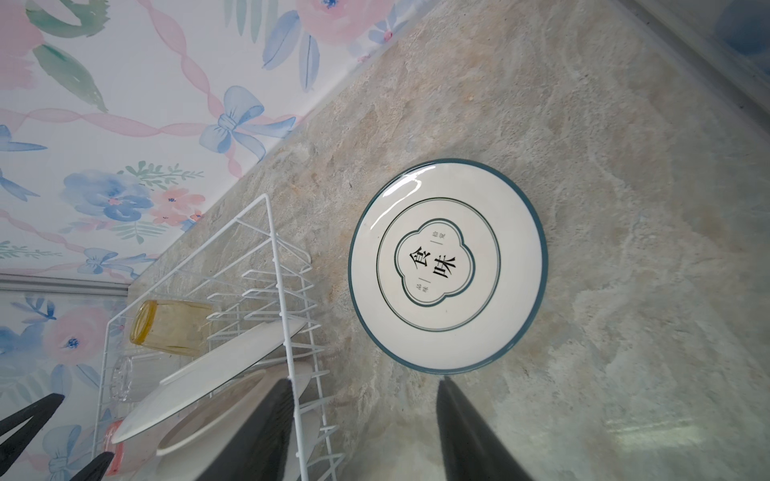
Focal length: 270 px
Horizontal move in the image needed to bring the yellow tumbler to the printed plate at (447, 266): right.
the depth move for the printed plate at (447, 266) to reach the yellow tumbler, relative to the camera, is farther
